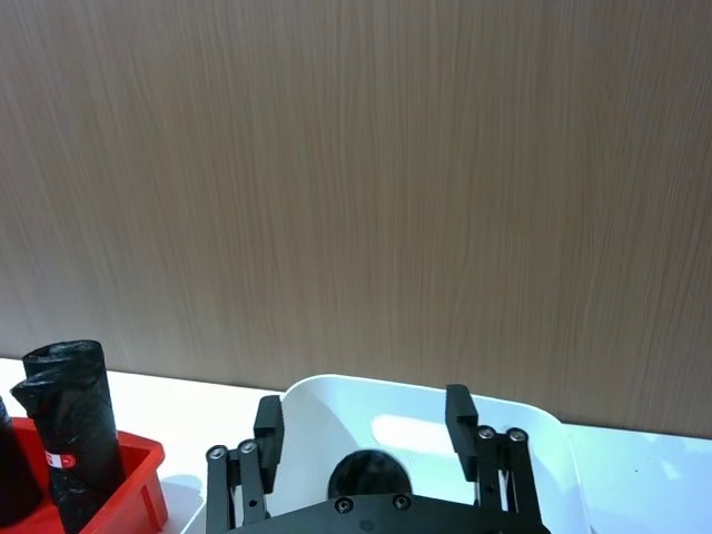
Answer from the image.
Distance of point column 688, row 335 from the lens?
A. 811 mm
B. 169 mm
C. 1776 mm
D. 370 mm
D. 370 mm

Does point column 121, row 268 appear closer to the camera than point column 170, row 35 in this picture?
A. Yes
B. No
B. No

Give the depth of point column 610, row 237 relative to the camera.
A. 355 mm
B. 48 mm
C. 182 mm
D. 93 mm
A. 355 mm

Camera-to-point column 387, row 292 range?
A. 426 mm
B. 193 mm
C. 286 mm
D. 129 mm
A. 426 mm

